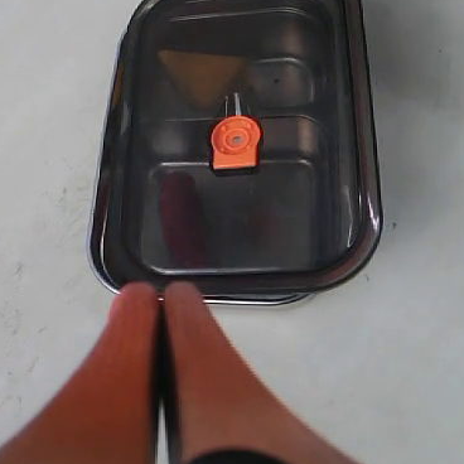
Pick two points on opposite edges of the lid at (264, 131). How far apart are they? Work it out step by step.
Physical span ≈ 16.8 cm
Opposite edges: (105, 131), (372, 131)
Span in the image = 372 − 105 = 267 px
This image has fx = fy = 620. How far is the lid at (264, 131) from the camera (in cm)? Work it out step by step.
Distance = focal length × physical span ÷ span in the image = 620 × 16.8 ÷ 267 = 39.0 cm
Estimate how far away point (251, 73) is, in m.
0.456
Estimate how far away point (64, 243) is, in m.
0.455
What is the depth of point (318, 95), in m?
0.432
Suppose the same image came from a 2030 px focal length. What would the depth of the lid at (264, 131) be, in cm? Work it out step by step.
Distance = focal length × physical span ÷ span in the image = 2030 × 16.8 ÷ 267 = 127.7 cm
